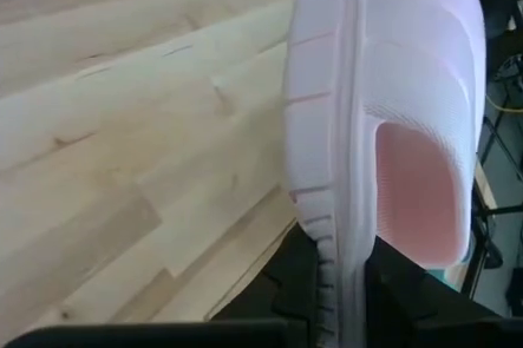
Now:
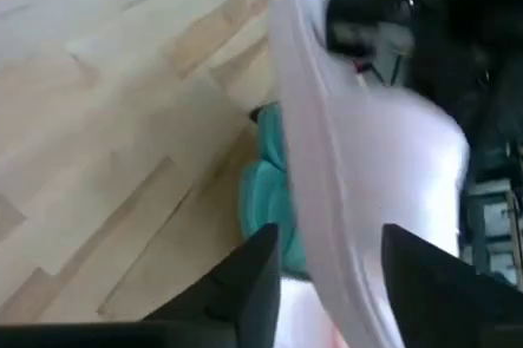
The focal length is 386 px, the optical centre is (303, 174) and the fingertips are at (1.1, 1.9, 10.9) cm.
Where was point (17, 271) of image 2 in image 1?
[148, 268]
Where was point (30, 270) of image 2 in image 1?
[158, 269]
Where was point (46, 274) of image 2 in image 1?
[170, 275]
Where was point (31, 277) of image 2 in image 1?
[157, 276]
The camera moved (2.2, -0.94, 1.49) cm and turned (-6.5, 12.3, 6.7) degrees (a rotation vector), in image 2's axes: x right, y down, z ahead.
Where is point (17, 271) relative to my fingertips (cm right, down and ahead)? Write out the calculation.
Match in image 1: (148, 268)
Lens distortion: too large to triangulate
Depth ≈ 26.5 cm
Right of the camera ≈ -20.0 cm
Down from the camera ≈ 6.8 cm
Offset = (right, down, depth) − fingertips = (-20.0, 6.8, 26.5) − (1.1, 1.9, 10.9) = (-21.1, 4.9, 15.6) cm
If I closed now, would that point be between the fingertips? no
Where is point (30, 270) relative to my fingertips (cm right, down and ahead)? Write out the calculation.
Match in image 1: (158, 269)
Lens distortion: too large to triangulate
Depth ≈ 27.2 cm
Right of the camera ≈ -19.5 cm
Down from the camera ≈ 6.9 cm
Offset = (right, down, depth) − fingertips = (-19.5, 6.9, 27.2) − (1.1, 1.9, 10.9) = (-20.6, 5.0, 16.3) cm
If I closed now, would that point be between the fingertips? no
